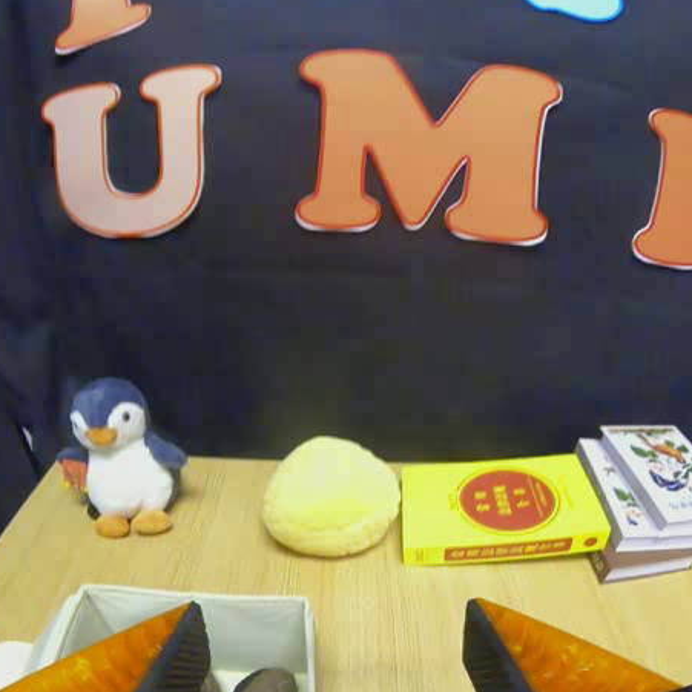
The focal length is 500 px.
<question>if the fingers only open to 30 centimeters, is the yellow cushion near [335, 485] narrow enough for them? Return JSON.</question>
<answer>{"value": true}</answer>
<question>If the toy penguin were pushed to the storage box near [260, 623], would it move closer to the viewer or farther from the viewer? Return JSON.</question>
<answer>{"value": "closer"}</answer>
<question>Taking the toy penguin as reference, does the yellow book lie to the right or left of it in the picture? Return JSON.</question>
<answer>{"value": "right"}</answer>
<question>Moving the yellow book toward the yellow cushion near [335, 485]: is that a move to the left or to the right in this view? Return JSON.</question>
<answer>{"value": "left"}</answer>
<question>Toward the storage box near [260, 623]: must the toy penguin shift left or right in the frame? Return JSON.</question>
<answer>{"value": "right"}</answer>
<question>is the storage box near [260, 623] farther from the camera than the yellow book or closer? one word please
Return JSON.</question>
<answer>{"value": "closer"}</answer>
